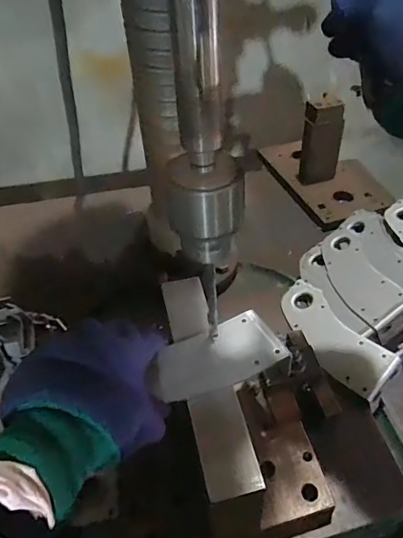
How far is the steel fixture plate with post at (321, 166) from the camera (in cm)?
86.7
